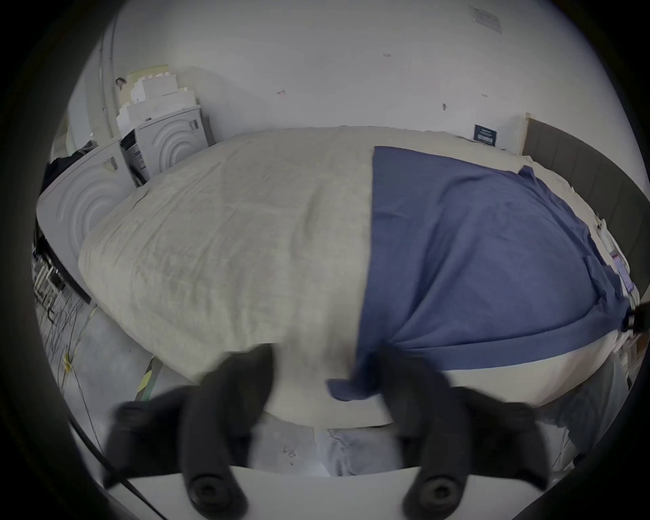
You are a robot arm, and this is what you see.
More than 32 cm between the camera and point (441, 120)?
Yes
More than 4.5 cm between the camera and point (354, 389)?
Yes
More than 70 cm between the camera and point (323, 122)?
Yes
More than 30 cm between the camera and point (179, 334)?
No
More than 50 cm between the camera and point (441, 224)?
No
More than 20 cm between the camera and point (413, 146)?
Yes
